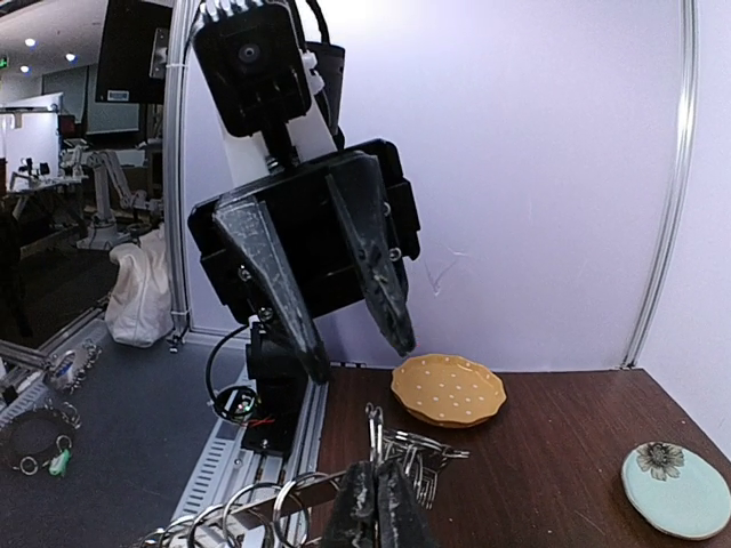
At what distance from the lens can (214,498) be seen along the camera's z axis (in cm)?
38.1

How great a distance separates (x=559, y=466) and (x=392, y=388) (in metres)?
0.29

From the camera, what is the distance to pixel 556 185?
663mm

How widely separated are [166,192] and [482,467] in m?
0.70

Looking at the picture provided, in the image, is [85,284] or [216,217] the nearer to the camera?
[216,217]

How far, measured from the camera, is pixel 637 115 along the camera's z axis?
2.002ft

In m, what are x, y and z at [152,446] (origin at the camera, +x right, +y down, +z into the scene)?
(-0.298, 0.241, 0.436)

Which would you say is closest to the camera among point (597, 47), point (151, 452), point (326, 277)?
point (326, 277)

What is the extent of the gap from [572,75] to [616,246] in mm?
357

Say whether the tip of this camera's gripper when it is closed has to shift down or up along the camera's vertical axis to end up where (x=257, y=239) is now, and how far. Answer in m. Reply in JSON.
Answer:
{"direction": "up", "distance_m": 0.066}

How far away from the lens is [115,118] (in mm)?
4529

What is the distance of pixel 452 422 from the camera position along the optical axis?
538mm

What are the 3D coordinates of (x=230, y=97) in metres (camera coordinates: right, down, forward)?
(-0.051, -0.063, 0.125)

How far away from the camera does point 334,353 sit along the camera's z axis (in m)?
0.75

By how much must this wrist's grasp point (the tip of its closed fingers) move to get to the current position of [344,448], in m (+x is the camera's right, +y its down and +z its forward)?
(-0.038, 0.191, 0.407)

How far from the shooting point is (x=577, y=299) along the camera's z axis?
2.423 feet

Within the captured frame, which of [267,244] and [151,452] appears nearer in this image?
[267,244]

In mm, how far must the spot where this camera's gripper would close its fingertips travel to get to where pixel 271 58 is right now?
138

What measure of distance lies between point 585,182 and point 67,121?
4.54 metres

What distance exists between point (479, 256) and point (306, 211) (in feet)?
1.94

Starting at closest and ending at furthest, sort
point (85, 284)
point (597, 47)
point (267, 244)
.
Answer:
1. point (267, 244)
2. point (597, 47)
3. point (85, 284)

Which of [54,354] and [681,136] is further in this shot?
[681,136]

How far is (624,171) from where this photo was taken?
2.132 feet

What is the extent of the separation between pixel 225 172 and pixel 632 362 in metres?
0.98

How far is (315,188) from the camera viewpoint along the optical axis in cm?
15.8

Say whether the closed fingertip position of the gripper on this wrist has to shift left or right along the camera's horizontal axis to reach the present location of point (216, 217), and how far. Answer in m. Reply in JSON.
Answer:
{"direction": "left", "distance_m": 0.062}

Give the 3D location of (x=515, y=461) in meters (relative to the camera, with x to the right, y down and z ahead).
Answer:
(0.207, 0.272, 0.481)
